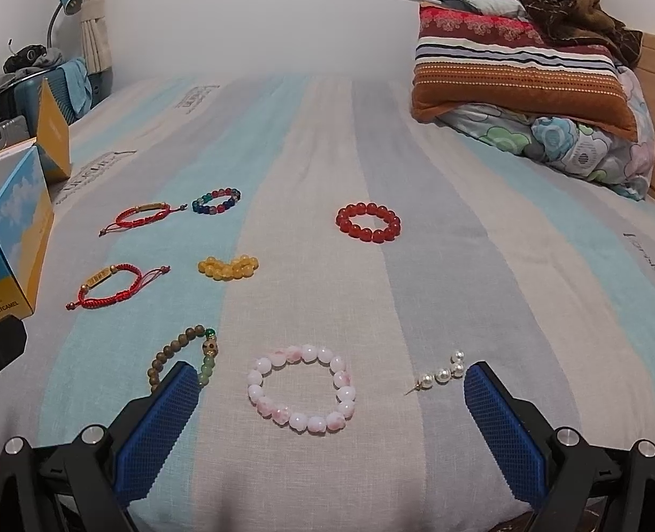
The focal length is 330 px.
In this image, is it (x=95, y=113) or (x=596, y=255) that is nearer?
(x=596, y=255)

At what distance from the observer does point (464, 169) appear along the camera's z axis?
23.66 inches

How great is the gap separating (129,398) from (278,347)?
124 millimetres

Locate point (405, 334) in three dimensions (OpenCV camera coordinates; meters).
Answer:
(0.064, 0.056, 0.261)

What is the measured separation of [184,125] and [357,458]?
0.854 meters

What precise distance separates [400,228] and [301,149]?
32.0 centimetres

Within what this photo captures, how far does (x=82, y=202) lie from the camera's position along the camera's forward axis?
16.04 inches

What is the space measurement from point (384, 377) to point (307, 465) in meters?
0.087

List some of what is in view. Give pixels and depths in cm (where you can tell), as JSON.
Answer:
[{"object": "brown bead bracelet", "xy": [182, 355]}, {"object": "red bead bracelet", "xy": [368, 223]}, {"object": "pearl earring", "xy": [441, 375], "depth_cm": 22.9}, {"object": "multicolour bead bracelet", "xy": [217, 200]}, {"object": "yellow bead bracelet", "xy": [228, 267]}, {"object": "pink bead bracelet", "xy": [302, 390]}]

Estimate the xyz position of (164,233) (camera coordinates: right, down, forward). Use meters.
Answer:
(-0.190, -0.039, 0.350)

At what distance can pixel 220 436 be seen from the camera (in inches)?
7.29

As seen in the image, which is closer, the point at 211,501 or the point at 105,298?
the point at 211,501

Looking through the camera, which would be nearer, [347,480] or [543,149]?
[347,480]

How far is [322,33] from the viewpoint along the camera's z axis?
104.8cm

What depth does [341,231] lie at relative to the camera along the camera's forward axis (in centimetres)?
37.3

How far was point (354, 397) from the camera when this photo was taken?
0.211 meters

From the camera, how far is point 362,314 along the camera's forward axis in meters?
0.275

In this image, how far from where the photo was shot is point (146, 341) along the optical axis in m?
0.236
